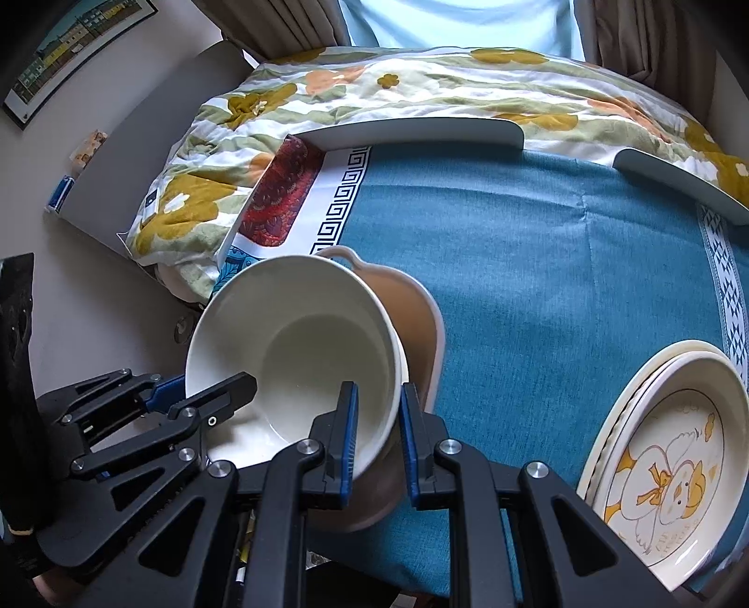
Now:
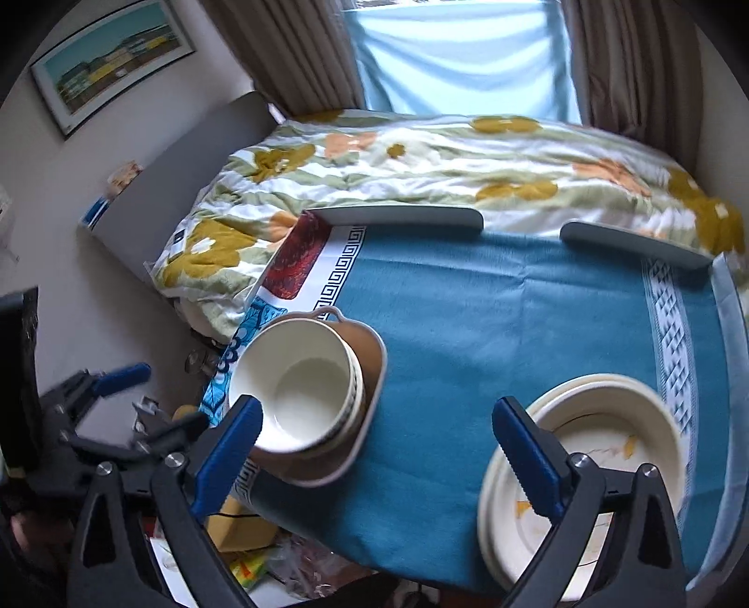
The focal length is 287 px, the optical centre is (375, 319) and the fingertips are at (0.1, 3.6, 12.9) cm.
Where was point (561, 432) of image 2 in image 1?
[654, 414]
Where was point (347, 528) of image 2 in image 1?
[388, 555]
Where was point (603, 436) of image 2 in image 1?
[688, 415]
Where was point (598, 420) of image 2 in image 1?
[688, 396]
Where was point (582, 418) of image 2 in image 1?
[673, 395]
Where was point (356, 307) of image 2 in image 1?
[369, 248]
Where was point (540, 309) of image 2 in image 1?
[608, 251]
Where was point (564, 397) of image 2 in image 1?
[673, 370]
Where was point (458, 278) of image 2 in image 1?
[503, 206]
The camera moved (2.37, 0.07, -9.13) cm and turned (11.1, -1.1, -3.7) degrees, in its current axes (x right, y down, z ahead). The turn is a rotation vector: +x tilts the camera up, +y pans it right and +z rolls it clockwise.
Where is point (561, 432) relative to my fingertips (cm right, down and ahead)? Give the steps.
Same point in image 1: (654, 414)
Lens distortion: too large to triangulate
Depth by eye ≈ 18.0 cm
Right of the camera ≈ 14.8 cm
Down from the camera ≈ 9.0 cm
From the fingertips = (right, down, depth) - fingertips = (14.8, 9.0, 18.0) - (0.1, 3.6, 12.9) = (14.7, 5.4, 5.1) cm
Would closing now pinch that exact spot? no
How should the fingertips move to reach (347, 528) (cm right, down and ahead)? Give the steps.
Same point in image 1: (388, 555)
Lens distortion: too large to triangulate
Depth by eye ≈ 20.7 cm
Right of the camera ≈ -2.5 cm
Down from the camera ≈ 18.8 cm
From the fingertips = (right, down, depth) - fingertips = (-2.5, 18.8, 20.7) - (0.1, 3.6, 12.9) = (-2.6, 15.2, 7.8) cm
Would closing now pinch that exact spot? no
